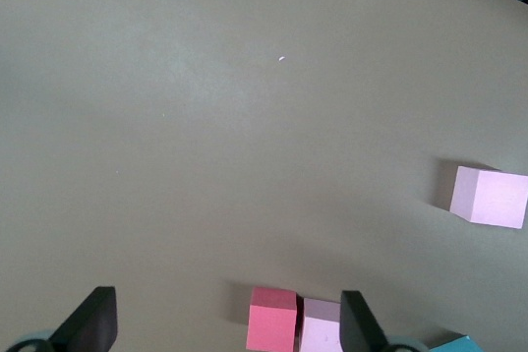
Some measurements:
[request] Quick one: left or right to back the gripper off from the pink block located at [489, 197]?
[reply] Left
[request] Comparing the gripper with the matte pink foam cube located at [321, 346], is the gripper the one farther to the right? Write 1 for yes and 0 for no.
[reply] 0
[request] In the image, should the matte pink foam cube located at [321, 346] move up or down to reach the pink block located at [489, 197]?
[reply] Up
